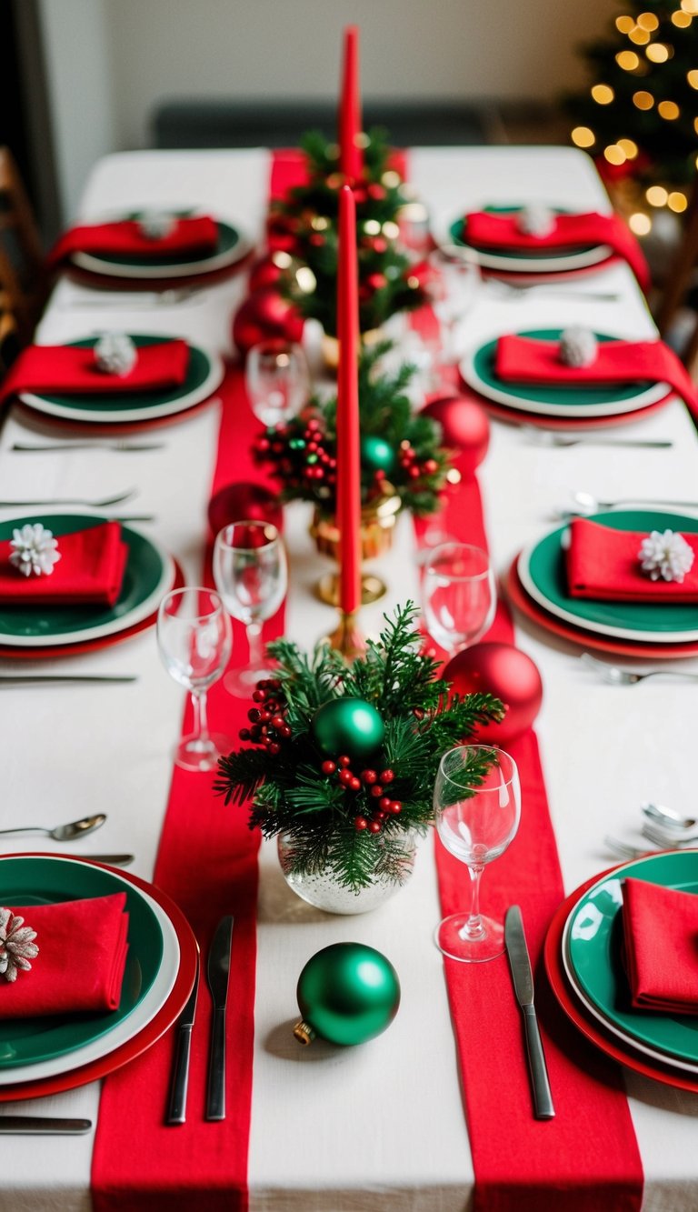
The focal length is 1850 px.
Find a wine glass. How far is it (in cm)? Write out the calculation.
Position in the image: (475, 836)
Edge pixels: (471, 963), (480, 746)
Apparent size = sqrt((480 - 471)^2 + (963 - 746)^2) = 217 px
Actual size ≈ 17.1 cm
Depth = focal length * actual size / apparent size = 1850 * 17.1 / 217 = 145.8 cm
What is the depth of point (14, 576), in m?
1.923
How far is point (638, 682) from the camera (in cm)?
182.6
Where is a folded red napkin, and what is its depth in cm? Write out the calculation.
Position in the image: (558, 237)
Edge pixels: (463, 225), (640, 247)
Apparent size = sqrt((640 - 463)^2 + (247 - 225)^2) = 178 px
Actual size ≈ 26.7 cm
Depth = focal length * actual size / apparent size = 1850 * 26.7 / 178 = 277.5 cm
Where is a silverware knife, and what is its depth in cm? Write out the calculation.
Position in the image: (529, 1012)
Edge pixels: (512, 906), (545, 1119)
Apparent size = sqrt((545 - 512)^2 + (1119 - 906)^2) = 216 px
Actual size ≈ 17.2 cm
Depth = focal length * actual size / apparent size = 1850 * 17.2 / 216 = 147.3 cm
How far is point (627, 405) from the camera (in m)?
2.291
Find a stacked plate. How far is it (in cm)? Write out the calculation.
Position in the image: (556, 394)
Edge pixels: (462, 375), (663, 401)
Apparent size = sqrt((663 - 462)^2 + (401 - 375)^2) = 203 px
Actual size ≈ 25.4 cm
Depth = focal length * actual size / apparent size = 1850 * 25.4 / 203 = 231.5 cm
